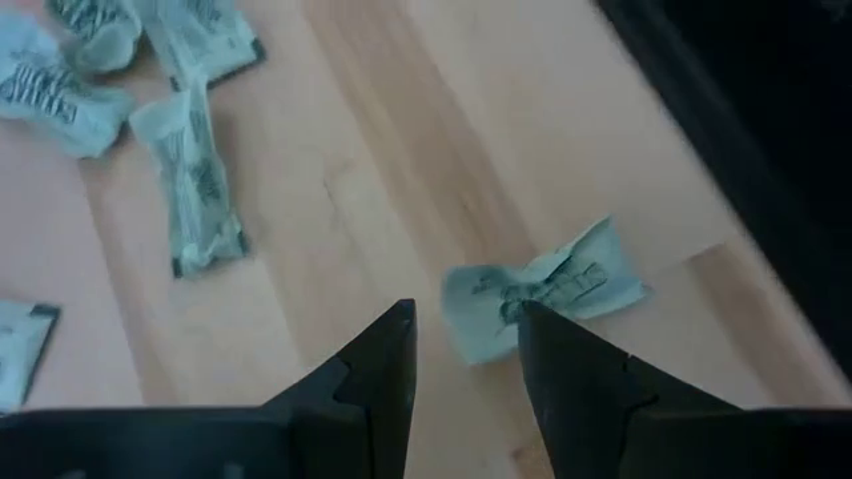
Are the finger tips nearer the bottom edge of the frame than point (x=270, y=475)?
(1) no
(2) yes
1
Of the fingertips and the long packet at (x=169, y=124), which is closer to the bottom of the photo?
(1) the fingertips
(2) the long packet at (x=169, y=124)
1
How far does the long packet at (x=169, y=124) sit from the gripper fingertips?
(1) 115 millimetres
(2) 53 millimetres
1
